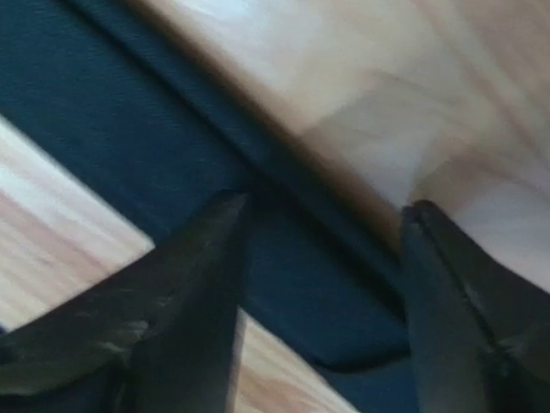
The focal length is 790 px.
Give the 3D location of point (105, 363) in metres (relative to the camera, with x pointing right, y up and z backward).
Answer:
(-0.015, -0.014, -0.073)

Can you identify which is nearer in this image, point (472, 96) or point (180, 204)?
point (472, 96)

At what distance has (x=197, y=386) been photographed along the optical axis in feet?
0.337

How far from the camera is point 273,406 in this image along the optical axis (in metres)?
0.236

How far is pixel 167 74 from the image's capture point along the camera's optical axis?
0.141 m

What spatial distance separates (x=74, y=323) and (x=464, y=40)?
0.069 m

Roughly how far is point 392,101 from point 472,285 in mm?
44

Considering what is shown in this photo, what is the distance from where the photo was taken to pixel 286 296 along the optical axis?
0.177 metres

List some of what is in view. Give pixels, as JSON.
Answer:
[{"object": "tie", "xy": [17, 31]}]

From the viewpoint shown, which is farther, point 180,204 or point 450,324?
point 180,204

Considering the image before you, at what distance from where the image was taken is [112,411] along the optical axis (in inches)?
2.62

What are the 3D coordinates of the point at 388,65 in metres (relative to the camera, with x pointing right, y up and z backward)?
(0.019, 0.023, -0.125)

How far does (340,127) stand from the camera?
139 millimetres

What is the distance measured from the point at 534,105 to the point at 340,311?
7.0cm

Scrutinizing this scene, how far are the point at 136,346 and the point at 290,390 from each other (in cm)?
15.0

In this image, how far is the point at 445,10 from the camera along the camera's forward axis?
0.370ft

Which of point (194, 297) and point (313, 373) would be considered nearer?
point (194, 297)

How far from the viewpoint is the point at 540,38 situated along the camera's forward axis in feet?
0.364
